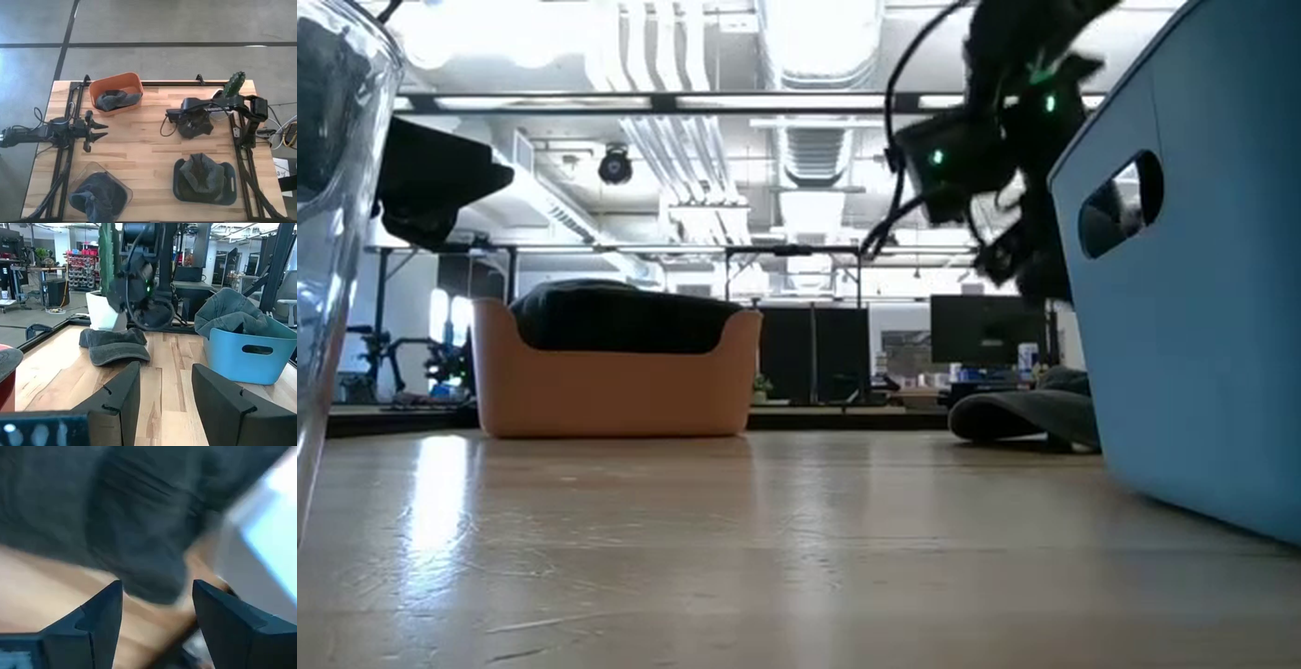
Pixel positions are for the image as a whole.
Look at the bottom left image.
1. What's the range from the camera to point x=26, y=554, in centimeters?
17.8 cm
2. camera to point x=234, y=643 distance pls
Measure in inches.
2.8 in
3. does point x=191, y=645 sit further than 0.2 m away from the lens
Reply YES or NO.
YES
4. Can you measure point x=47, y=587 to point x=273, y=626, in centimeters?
19.9 cm
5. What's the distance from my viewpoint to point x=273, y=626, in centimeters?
6.2 cm
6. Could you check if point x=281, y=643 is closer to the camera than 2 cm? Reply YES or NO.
NO
